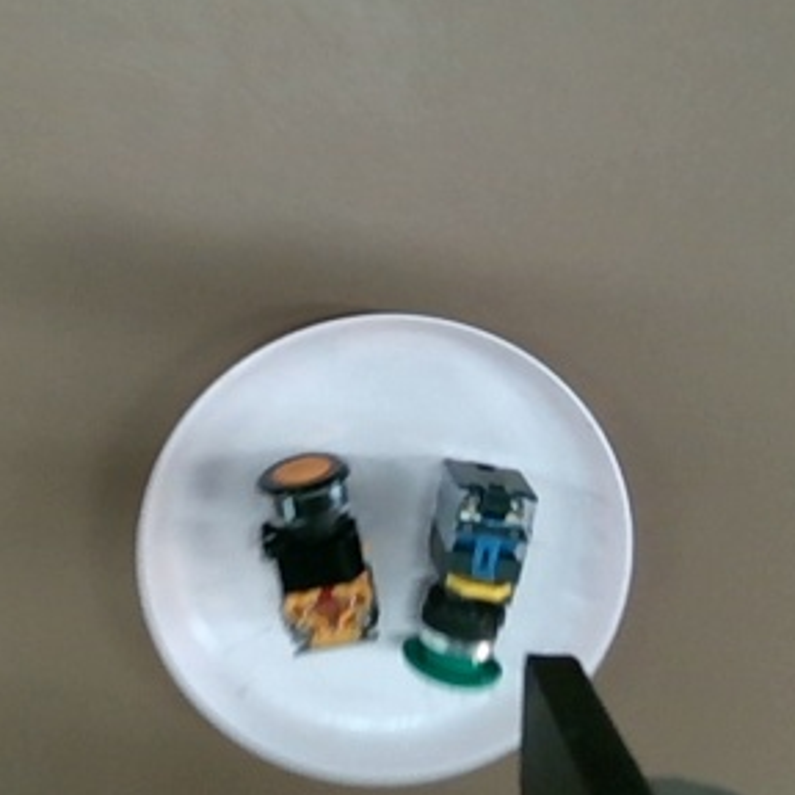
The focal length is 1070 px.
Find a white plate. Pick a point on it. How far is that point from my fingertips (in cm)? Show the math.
Where the fingertips would meet: at (220, 680), depth: about 16.4 cm
White plate: at (398, 396), depth: about 40.7 cm
Forward = object depth - fingertip depth = 40.7 - 16.4 = 24.3 cm
Right of the fingertips: about 5.2 cm
Down from the fingertips: about -2.0 cm
Distance = sqrt(forward^2 + right^2 + down^2) = sqrt(24.3^2 + 5.2^2 + (-2.0)^2) = 24.9 cm
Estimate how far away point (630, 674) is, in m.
0.431
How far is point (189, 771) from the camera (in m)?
0.434
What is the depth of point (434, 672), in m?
0.397
